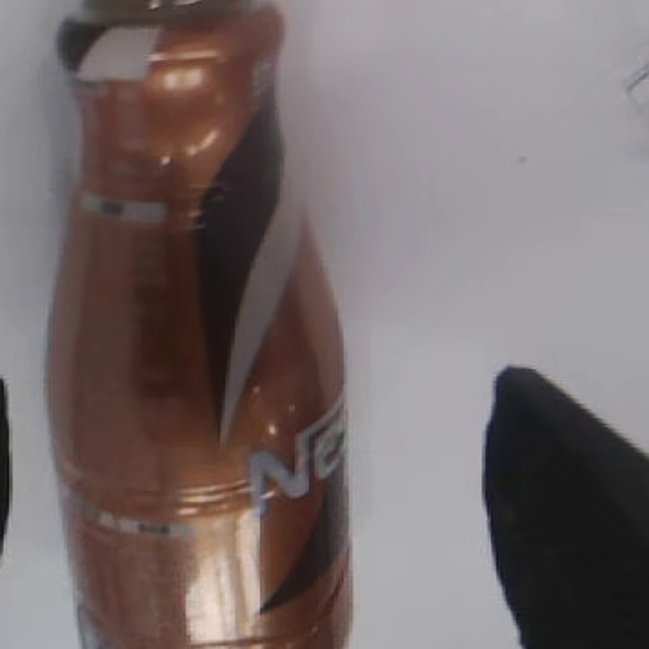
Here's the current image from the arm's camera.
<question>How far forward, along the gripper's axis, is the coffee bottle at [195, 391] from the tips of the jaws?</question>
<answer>21 millimeters</answer>
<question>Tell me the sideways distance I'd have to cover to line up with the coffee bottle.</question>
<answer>8 millimeters to the left</answer>
